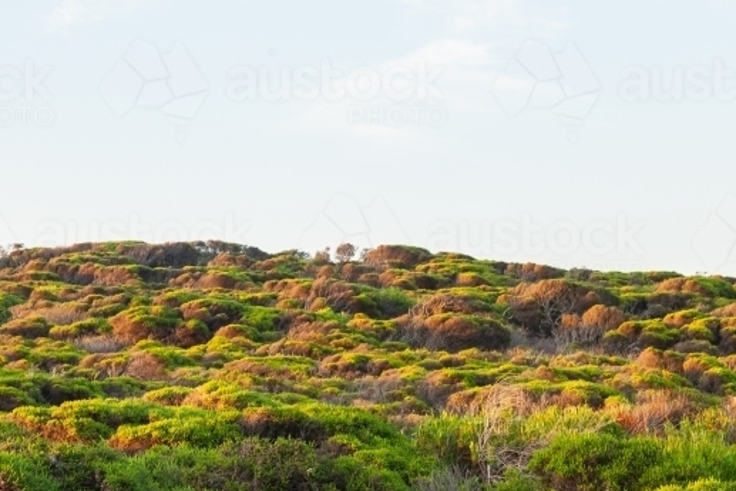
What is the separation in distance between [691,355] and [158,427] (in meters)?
18.0

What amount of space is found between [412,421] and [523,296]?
25.2m

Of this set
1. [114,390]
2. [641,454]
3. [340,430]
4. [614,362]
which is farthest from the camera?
[614,362]

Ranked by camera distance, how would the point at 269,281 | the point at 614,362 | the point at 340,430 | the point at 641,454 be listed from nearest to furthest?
1. the point at 641,454
2. the point at 340,430
3. the point at 614,362
4. the point at 269,281

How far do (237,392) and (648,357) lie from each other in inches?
515

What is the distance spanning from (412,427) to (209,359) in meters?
14.3

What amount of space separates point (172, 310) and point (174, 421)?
24404 mm

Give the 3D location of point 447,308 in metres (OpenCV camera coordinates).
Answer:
(3.26, 2.52, 39.77)

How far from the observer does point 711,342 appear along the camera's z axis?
3331 centimetres

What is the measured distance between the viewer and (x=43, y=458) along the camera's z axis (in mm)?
11913

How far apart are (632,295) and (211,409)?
1187 inches

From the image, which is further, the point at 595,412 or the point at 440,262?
the point at 440,262

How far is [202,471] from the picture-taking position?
40.6ft

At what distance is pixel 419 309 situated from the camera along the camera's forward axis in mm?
40409

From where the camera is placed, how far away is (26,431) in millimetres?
14841

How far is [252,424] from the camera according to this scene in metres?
14.4

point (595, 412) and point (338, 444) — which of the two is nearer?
point (338, 444)

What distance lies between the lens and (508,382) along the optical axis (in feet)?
73.8

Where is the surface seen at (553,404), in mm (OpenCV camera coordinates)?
(3556, 3042, 18788)

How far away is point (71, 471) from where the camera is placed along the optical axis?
465 inches

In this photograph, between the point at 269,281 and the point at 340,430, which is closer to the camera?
the point at 340,430

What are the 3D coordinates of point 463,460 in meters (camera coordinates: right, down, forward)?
(1.36, 3.00, 13.95)

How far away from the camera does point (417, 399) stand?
21.4 m
